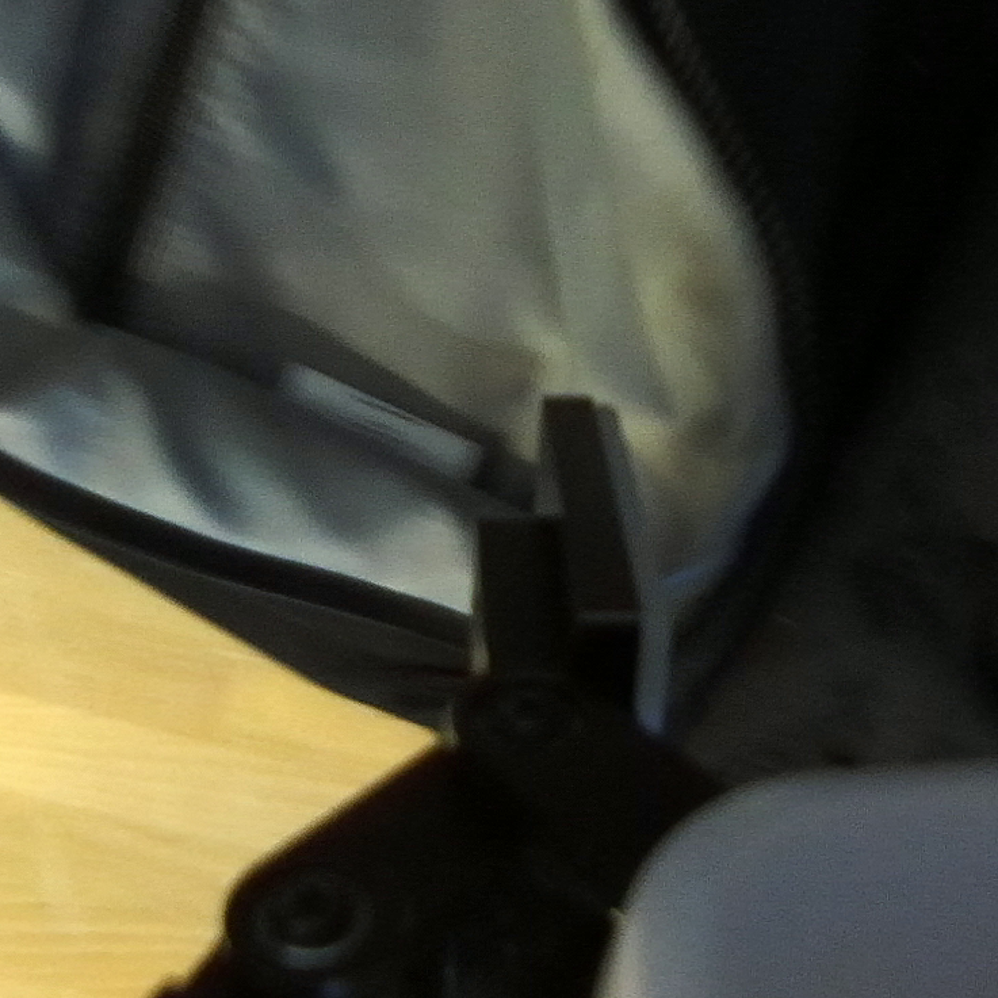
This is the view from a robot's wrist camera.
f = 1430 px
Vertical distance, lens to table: 36 centimetres
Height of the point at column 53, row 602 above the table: 0 centimetres
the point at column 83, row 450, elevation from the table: 10 centimetres
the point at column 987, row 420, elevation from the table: 3 centimetres
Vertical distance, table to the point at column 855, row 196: 3 centimetres
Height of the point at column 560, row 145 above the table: 3 centimetres
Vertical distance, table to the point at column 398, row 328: 3 centimetres
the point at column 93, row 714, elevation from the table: 0 centimetres
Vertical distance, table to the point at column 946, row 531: 3 centimetres
